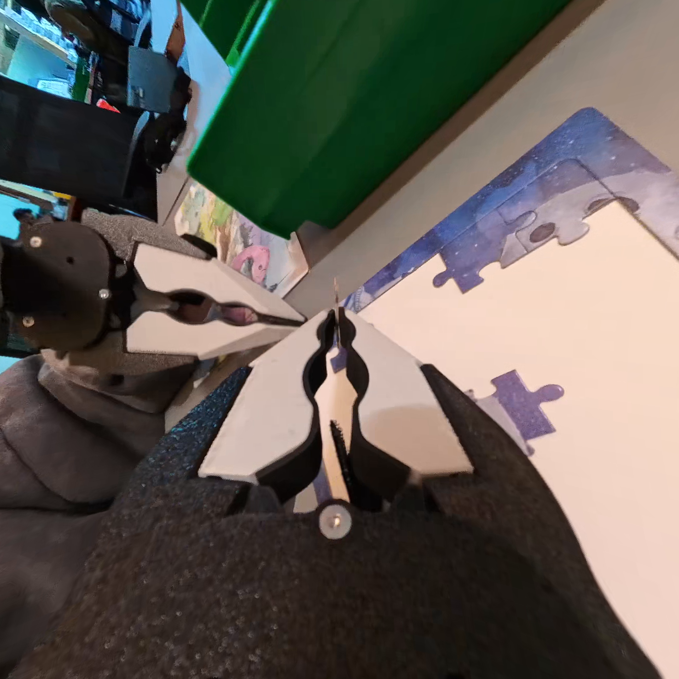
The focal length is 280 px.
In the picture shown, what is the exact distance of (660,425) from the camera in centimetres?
9.3

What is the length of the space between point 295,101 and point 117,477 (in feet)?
1.436

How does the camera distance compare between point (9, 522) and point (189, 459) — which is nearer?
point (189, 459)

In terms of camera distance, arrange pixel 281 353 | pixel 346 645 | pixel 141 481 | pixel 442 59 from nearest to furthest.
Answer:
pixel 346 645 → pixel 141 481 → pixel 281 353 → pixel 442 59

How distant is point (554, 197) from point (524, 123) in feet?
0.137

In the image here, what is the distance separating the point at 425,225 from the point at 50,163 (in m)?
1.204

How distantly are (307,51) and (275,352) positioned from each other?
0.379 ft

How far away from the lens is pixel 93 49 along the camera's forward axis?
2.786 m

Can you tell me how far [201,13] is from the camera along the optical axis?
22.8cm

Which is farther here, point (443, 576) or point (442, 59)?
point (442, 59)

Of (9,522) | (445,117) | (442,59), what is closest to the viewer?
(442,59)

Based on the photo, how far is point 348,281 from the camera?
19.4 cm

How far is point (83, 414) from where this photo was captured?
0.328 m

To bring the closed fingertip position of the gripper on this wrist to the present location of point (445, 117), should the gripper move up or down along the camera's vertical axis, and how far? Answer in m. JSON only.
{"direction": "up", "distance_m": 0.107}

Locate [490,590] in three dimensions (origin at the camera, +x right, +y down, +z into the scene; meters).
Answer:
(0.023, 0.038, 0.043)

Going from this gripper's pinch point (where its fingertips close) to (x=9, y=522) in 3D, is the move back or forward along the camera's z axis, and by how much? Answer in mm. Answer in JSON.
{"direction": "forward", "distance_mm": 142}

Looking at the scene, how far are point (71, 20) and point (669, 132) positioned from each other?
14.709 ft

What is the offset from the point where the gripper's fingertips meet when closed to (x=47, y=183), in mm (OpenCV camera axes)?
(-824, -426, 653)

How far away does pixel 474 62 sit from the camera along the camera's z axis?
135mm

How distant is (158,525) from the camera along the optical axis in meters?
0.055

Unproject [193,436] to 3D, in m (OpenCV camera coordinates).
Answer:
(-0.037, 0.024, 0.072)

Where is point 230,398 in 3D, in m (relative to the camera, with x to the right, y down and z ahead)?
(-0.032, 0.017, 0.083)

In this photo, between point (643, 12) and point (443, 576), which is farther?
point (643, 12)

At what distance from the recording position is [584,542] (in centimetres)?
10.2

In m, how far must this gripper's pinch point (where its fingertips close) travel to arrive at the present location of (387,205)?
0.081

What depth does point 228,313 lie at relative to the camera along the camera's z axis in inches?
10.02

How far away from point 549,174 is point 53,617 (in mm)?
502
